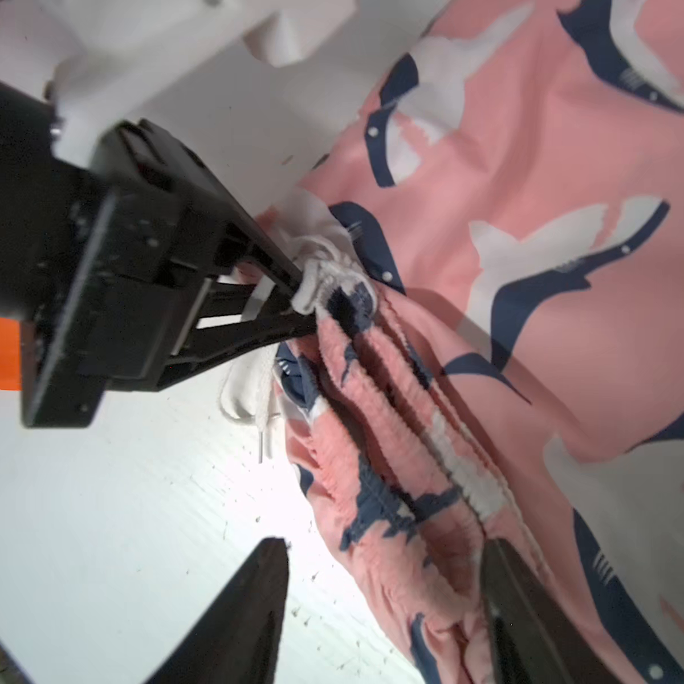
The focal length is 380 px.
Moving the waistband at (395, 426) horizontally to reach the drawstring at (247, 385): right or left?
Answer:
left
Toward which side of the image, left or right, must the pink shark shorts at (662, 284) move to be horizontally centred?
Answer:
left
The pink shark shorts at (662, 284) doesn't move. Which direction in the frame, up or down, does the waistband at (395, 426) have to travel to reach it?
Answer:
up
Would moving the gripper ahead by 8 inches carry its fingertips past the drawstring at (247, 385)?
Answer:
yes
